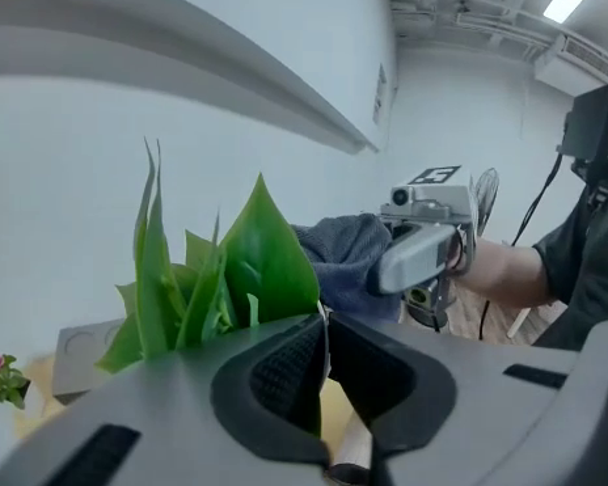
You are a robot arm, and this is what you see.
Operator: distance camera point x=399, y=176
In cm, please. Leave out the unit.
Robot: 225.0
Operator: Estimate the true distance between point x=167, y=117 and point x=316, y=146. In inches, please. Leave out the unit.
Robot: 35.3
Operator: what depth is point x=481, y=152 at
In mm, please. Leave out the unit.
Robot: 1680
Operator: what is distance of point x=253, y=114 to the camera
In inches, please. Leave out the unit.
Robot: 25.3
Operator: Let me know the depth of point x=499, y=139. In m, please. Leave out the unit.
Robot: 1.509
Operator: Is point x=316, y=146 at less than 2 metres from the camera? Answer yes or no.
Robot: yes
